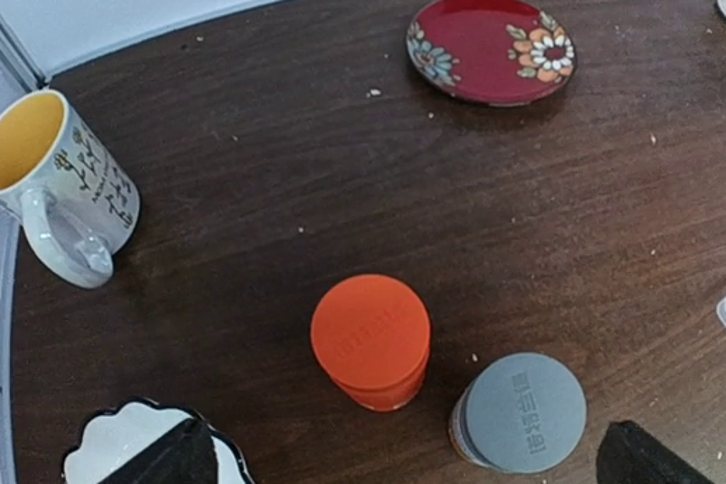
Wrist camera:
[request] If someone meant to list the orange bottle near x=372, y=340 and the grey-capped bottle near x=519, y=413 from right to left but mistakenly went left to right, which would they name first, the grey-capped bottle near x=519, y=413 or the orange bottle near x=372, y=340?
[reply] The orange bottle.
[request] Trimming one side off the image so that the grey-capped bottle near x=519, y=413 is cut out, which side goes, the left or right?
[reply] Right.
